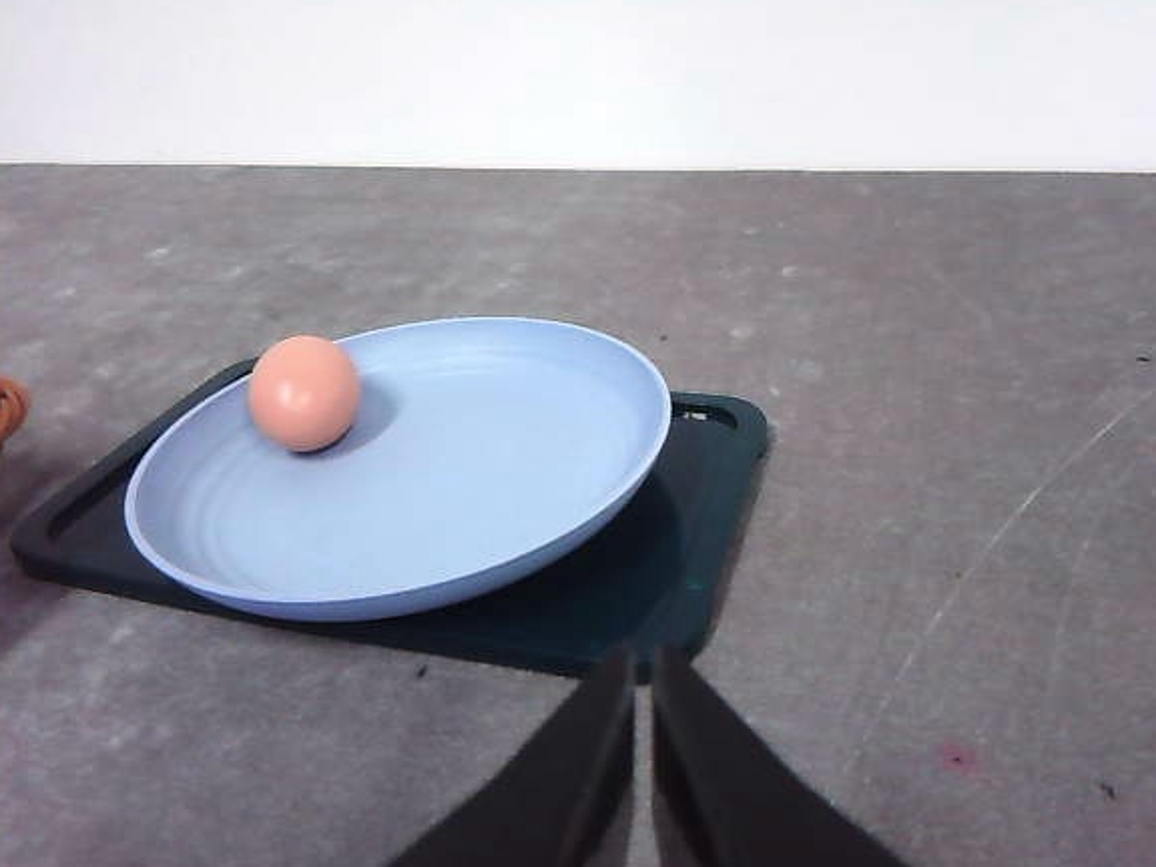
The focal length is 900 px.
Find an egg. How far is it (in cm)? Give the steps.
Position in the image: (304, 386)
Endpoints: (304, 336), (304, 450)
Span in the image = 450 - 336 = 114 px
Real span ≈ 4.9 cm
Distance from the camera = focal length · real span / span in the image = 900 · 4.9 / 114 = 38.7 cm
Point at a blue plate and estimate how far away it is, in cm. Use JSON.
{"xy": [504, 436], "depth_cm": 37.9}
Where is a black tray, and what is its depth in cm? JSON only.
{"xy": [637, 587], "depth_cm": 30.2}
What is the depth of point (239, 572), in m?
0.312
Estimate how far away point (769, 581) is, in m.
0.309
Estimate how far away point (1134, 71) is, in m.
0.610
